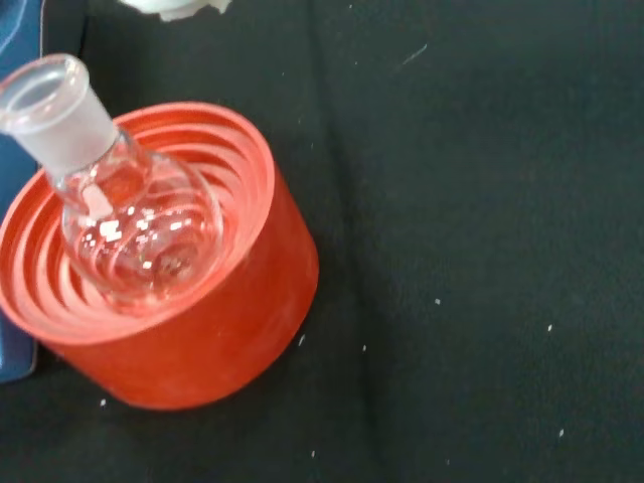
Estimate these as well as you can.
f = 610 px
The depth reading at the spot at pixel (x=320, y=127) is 26.9 centimetres.
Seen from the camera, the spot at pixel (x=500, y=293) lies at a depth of 20.0 centimetres.
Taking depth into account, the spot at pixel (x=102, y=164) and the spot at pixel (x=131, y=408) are 8.6 centimetres apart.
